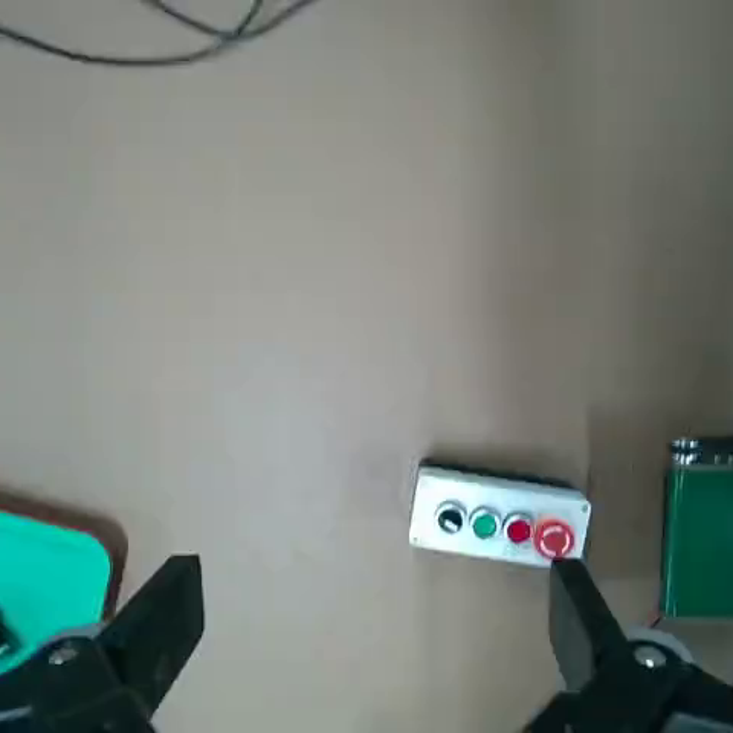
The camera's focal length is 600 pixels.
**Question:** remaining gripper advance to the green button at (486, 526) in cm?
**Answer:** 39.8 centimetres

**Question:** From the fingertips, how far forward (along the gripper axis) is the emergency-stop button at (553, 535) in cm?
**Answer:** 38.9 centimetres

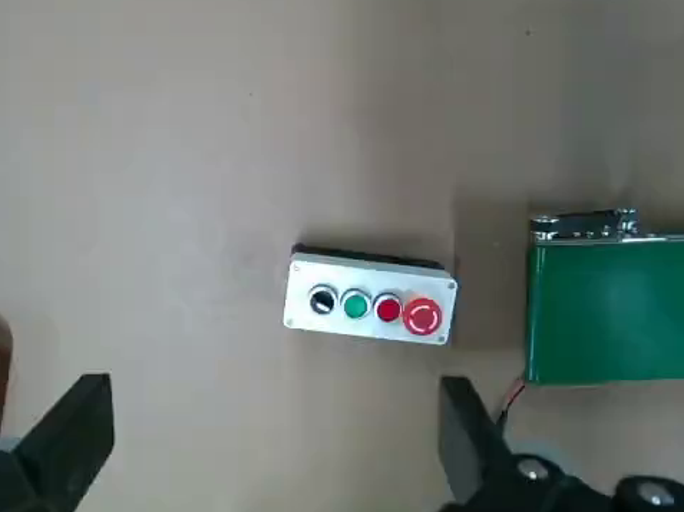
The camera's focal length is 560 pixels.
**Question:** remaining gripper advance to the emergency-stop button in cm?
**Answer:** 38.2 centimetres

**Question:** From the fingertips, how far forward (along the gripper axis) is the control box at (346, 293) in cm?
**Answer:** 39.3 centimetres

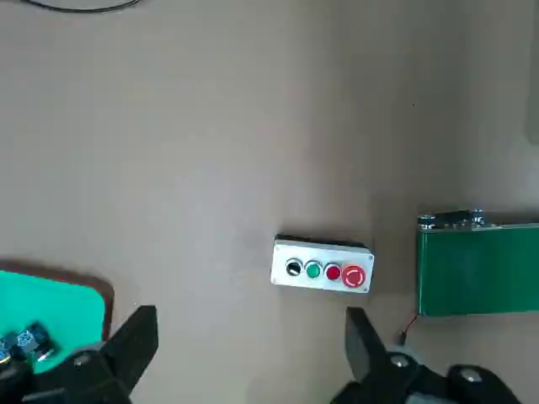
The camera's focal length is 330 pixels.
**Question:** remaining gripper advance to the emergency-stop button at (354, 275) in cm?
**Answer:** 37.2 centimetres

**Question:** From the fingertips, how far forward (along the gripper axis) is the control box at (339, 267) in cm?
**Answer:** 38.2 centimetres

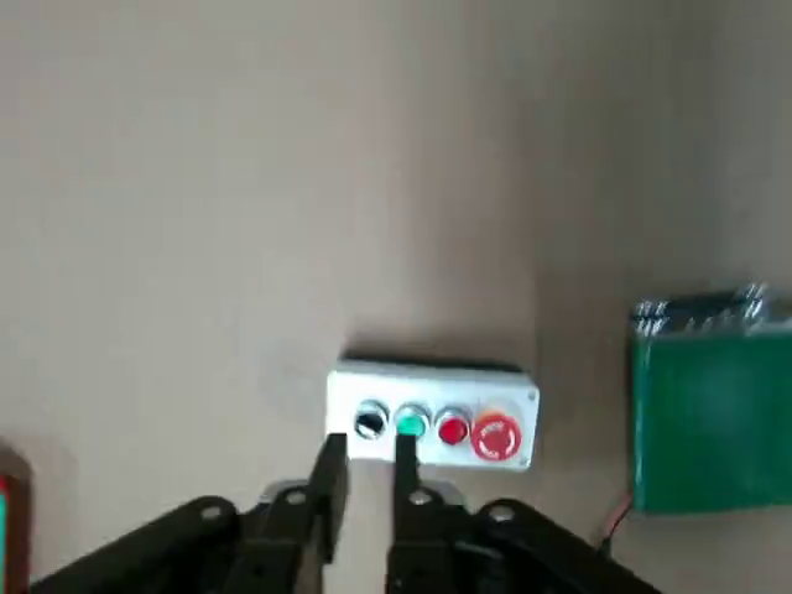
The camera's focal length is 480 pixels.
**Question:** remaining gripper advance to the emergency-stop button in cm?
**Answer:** 20.6 centimetres

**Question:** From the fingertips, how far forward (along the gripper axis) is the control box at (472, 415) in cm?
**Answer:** 22.3 centimetres

